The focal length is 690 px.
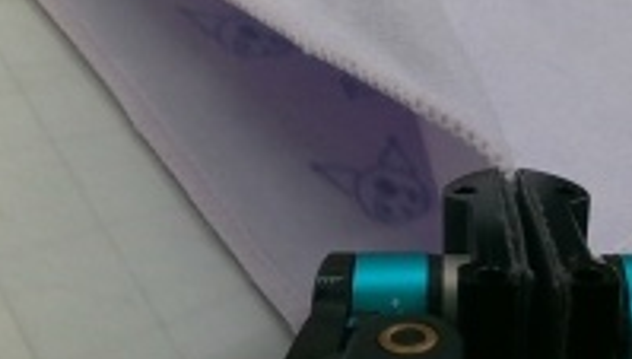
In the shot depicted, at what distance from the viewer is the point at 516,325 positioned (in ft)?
0.251

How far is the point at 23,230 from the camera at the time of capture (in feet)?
0.457

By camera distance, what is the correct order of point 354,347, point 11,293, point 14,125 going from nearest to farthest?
point 354,347, point 11,293, point 14,125

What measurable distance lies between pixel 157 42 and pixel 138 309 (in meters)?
0.078

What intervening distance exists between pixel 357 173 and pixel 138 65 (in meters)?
0.059

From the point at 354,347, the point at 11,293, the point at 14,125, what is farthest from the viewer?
the point at 14,125

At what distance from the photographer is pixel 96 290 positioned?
13.5 centimetres

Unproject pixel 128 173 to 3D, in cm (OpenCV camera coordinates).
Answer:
(-3.8, -0.1, 15.5)

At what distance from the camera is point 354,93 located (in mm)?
184

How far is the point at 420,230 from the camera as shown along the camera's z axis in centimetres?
15.7

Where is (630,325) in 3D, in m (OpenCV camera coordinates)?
(0.036, 0.017, 0.074)

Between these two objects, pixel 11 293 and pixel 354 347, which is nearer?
pixel 354 347

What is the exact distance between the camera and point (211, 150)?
0.541ft

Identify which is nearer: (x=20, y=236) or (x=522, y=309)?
(x=522, y=309)

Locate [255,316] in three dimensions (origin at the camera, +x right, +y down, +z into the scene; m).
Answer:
(-0.011, 0.027, 0.139)

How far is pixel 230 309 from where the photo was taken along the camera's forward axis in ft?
0.456

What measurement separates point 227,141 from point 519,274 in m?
0.103

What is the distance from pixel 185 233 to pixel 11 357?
0.129 feet

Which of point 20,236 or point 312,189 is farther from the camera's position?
point 312,189

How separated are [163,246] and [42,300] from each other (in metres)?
0.024

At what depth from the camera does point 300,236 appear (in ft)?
0.497

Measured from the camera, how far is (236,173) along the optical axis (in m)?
0.162

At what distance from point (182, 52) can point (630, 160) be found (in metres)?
0.126
